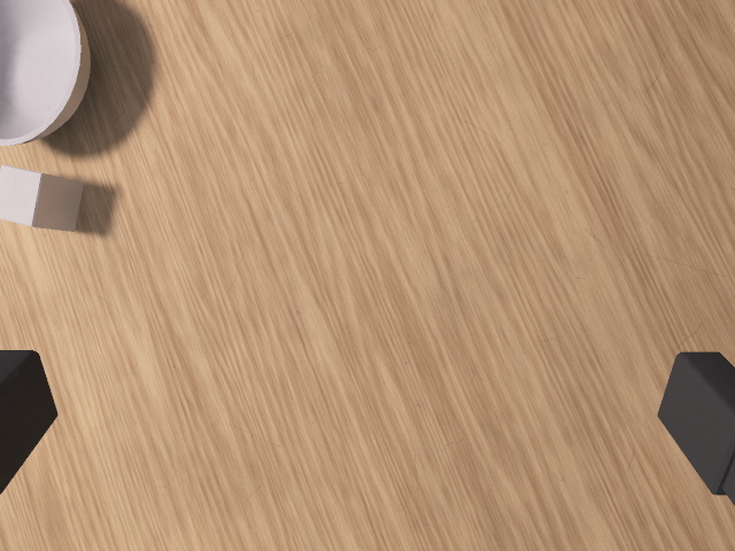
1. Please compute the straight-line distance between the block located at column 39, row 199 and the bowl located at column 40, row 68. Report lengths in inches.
3.0
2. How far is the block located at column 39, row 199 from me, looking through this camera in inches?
9.8
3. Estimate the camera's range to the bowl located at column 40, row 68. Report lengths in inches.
10.8
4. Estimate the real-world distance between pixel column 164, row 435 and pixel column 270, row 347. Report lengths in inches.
2.7
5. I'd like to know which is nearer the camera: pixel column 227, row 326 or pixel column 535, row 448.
pixel column 535, row 448
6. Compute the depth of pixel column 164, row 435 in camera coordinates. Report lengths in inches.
10.1
